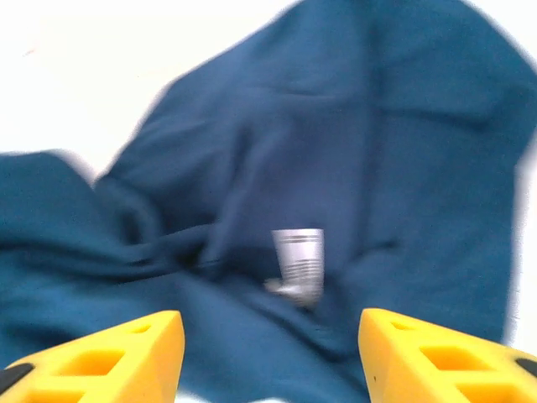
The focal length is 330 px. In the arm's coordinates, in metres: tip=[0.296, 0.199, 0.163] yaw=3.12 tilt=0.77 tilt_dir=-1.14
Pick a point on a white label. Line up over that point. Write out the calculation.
White label: at (298, 261)
Where the gripper would land: (352, 296)
Gap right in the image ~ -0.033 m
Gap up in the image ~ 0.023 m
Image right, in the arm's axes = (cos(yaw), sin(yaw)) = (cos(3.12), sin(3.12)) = (-1.000, 0.022)
Image up, in the arm's axes = (-sin(yaw), cos(yaw)) = (-0.022, -1.000)
Move = gap right * image right + gap up * image up = -0.033 * (-1.000, 0.022) + 0.023 * (-0.022, -1.000) = (0.032, -0.024) m
New position = tip + move = (0.296, 0.199) + (0.032, -0.024) = (0.328, 0.175) m
Length of the move = sqrt(0.032**2 + (-0.024)**2) = 0.040 m
Lined up before the move (within 0.02 m)? 0.040 >= 0.02, so no
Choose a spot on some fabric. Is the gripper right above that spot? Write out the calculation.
Fabric: at (336, 151)
Where the gripper would land: (352, 296)
Gap right in the image ~ -0.002 m
Gap up in the image ~ 0.099 m
Image right, in the arm's axes = (cos(yaw), sin(yaw)) = (cos(3.12), sin(3.12)) = (-1.000, 0.022)
Image up, in the arm's axes = (-sin(yaw), cos(yaw)) = (-0.022, -1.000)
Move = gap right * image right + gap up * image up = -0.002 * (-1.000, 0.022) + 0.099 * (-0.022, -1.000) = (0.000, -0.099) m
New position = tip + move = (0.296, 0.199) + (0.000, -0.099) = (0.296, 0.100) m
Length of the move = sqrt(0.000**2 + (-0.099)**2) = 0.099 m
Lined up (within 0.02 m)? 0.099 >= 0.02, so no
